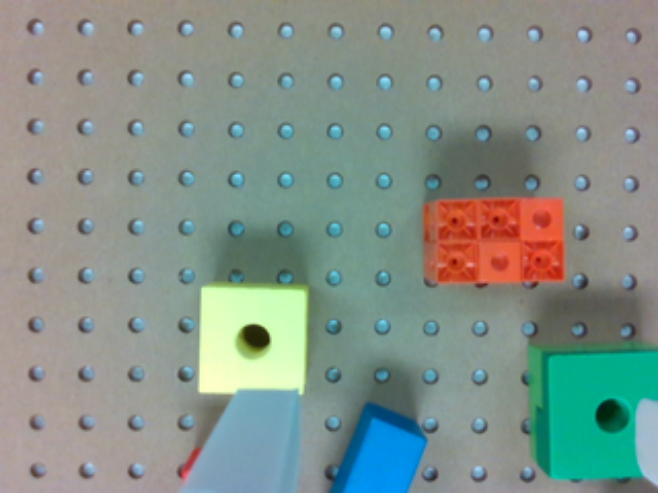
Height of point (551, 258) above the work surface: 4cm
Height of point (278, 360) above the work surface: 3cm
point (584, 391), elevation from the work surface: 3cm
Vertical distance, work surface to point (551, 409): 3cm
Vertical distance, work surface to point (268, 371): 3cm
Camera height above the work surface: 33cm
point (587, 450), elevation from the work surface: 3cm
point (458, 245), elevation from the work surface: 4cm
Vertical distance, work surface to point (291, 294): 3cm
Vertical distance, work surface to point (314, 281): 0cm
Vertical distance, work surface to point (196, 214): 0cm
